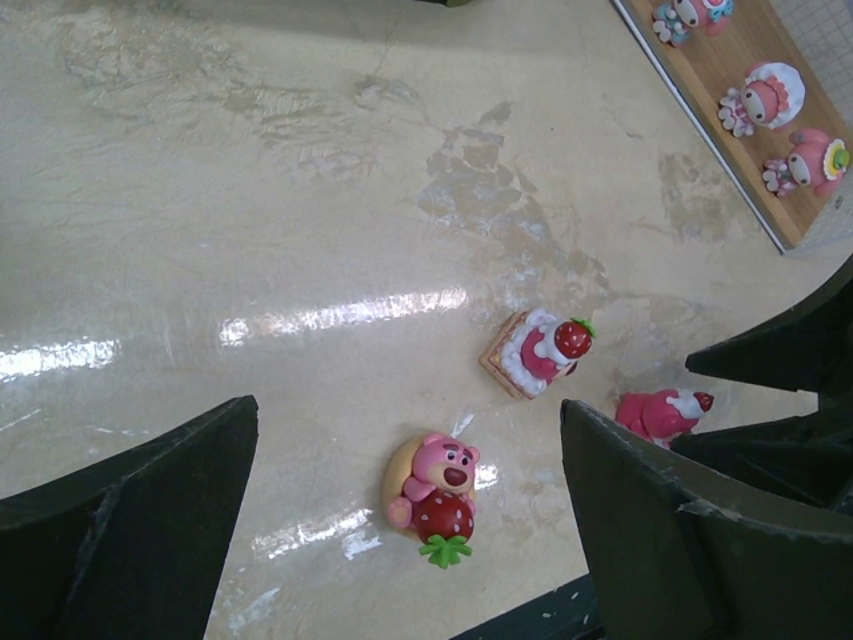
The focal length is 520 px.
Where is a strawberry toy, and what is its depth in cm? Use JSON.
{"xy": [443, 519], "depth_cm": 26.0}
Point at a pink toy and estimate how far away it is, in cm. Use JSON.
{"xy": [816, 163], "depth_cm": 43.0}
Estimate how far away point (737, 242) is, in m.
0.466
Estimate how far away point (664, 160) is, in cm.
44.4
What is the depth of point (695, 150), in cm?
46.2
